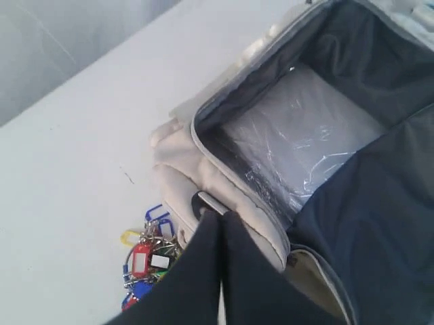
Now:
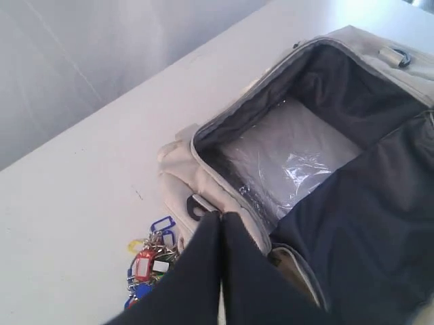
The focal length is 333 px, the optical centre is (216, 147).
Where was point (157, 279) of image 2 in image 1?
[156, 276]
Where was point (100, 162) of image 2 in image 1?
[81, 140]
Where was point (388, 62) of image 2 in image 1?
[424, 24]
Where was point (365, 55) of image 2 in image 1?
[395, 14]
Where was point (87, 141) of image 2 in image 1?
[64, 115]
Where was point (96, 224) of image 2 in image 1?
[83, 212]
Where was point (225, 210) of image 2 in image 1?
[238, 211]
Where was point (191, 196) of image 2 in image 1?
[196, 194]
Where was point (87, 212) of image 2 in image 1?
[70, 198]
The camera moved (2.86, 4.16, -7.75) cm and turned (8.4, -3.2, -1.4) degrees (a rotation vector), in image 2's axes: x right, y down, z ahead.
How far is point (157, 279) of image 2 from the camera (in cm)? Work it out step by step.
Same point in image 1: (156, 276)
Lens distortion: small
With the camera's turn undone = (156, 276) rotated by (-8.4, 3.2, 1.4) degrees = (168, 333)
Parallax in y = 333 − 279 = 54 px
Pixels from centre = 333 − 147 = 186 px
Depth = (focal length × move down − pixels from centre × move ahead) / parallax = (333 × 4.16 − 186 × (-7.75)) / 54 = (1385.28 − (-1441.5)) / 54 = 2826.78 / 54 = 52.3 cm
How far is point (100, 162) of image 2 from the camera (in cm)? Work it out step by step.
Same point in image 1: (81, 140)
Lens distortion: small
With the camera's turn undone = (81, 140) rotated by (-8.4, 3.2, 1.4) degrees = (101, 186)
Parallax in y = 186 − 162 = 24 px
Pixels from centre = 186 − 147 = 39 px
Depth = (focal length × move down − pixels from centre × move ahead) / parallax = (333 × 4.16 − 39 × (-7.75)) / 24 = (1385.28 − (-302.25)) / 24 = 1687.53 / 24 = 70.3 cm
